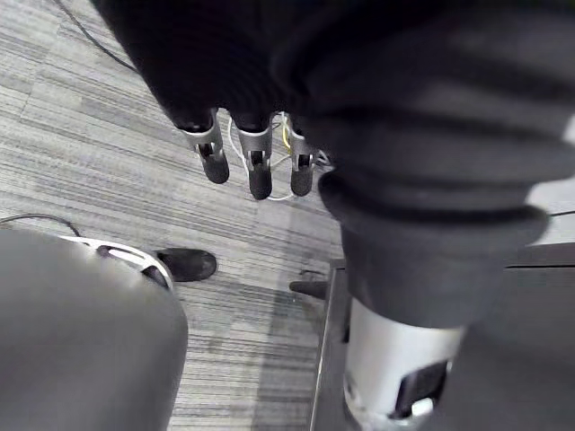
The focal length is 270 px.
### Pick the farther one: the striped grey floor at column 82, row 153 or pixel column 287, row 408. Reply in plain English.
Measured from the camera, the farther of the striped grey floor at column 82, row 153 and pixel column 287, row 408 is pixel column 287, row 408.

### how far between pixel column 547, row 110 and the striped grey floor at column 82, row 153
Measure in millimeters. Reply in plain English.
Pixel column 547, row 110 and the striped grey floor at column 82, row 153 are 668 mm apart.

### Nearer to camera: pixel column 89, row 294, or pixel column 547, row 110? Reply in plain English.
Depth-wise, of pixel column 89, row 294 and pixel column 547, row 110, the nearer is pixel column 547, row 110.

